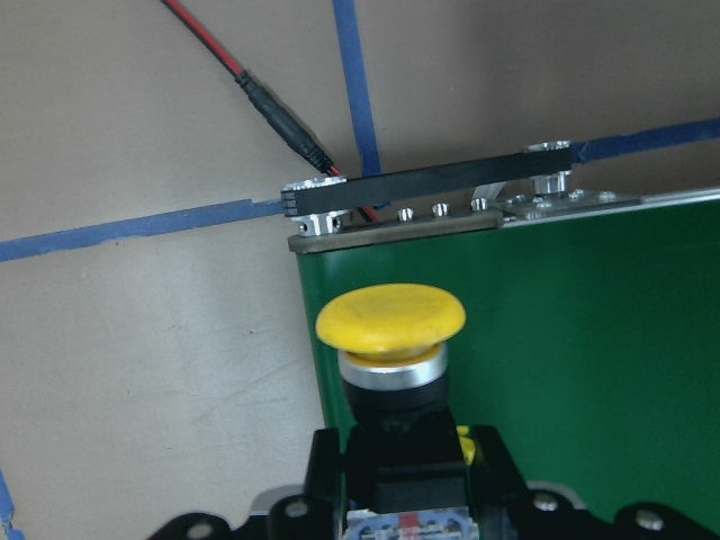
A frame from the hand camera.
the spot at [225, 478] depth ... 11.7 inches.
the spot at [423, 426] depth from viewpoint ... 5.5 inches.
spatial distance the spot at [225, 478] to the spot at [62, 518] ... 3.9 inches.
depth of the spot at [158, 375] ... 11.2 inches.
